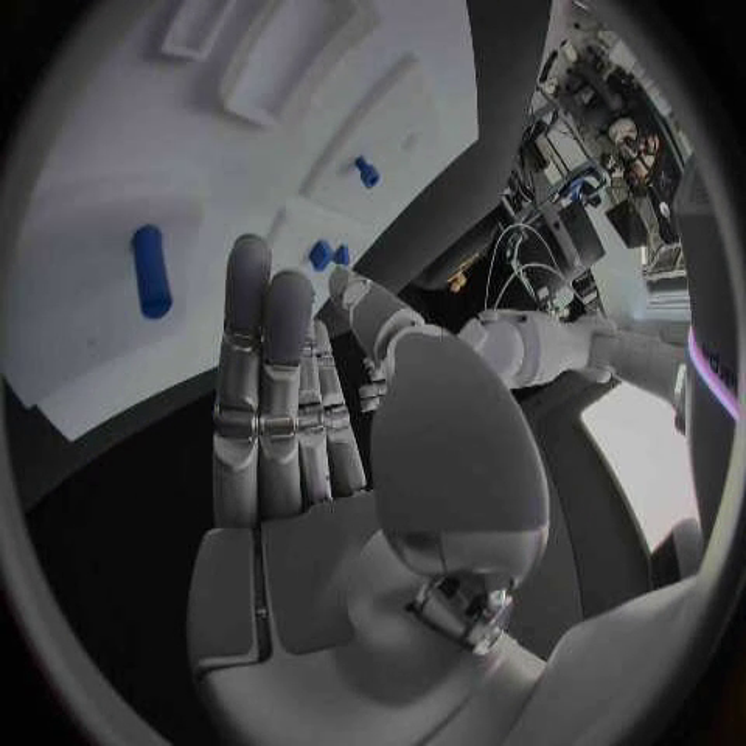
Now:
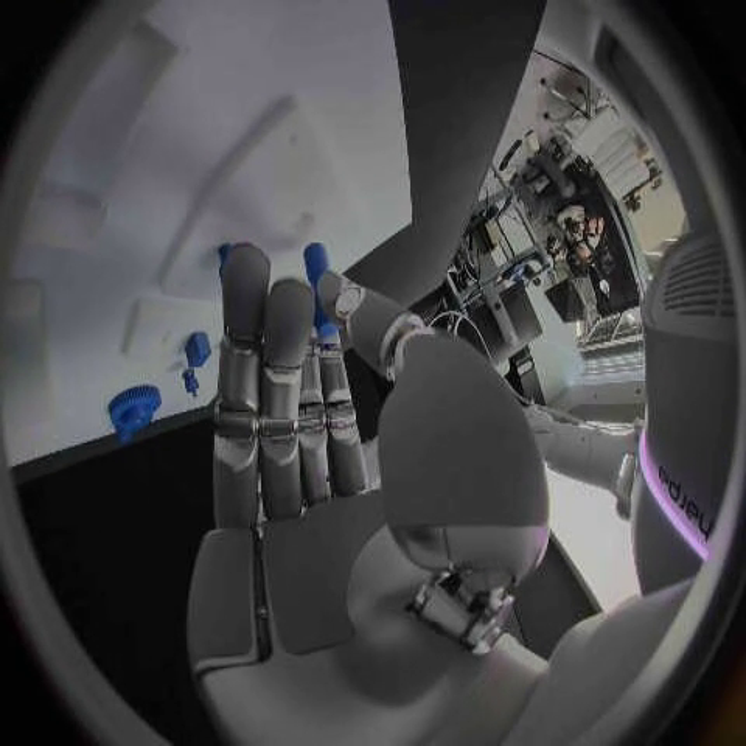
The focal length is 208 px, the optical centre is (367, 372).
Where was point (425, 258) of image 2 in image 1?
[487, 174]
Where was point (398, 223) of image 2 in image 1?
[469, 140]
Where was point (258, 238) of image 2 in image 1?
[380, 154]
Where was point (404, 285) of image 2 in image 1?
[470, 202]
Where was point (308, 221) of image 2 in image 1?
[412, 141]
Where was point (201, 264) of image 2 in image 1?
[341, 172]
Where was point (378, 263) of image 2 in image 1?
[452, 179]
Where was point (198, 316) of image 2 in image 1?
[323, 224]
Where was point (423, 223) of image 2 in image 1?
[486, 140]
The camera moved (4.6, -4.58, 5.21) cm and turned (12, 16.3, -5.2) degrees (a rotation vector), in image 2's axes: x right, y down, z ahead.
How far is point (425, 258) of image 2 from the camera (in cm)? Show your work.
In image 1: (487, 174)
Lens distortion: too large to triangulate
Estimated depth ~ 30.7 cm
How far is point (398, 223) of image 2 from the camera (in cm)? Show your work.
In image 1: (469, 140)
Lens distortion: too large to triangulate
Estimated depth ~ 18.2 cm
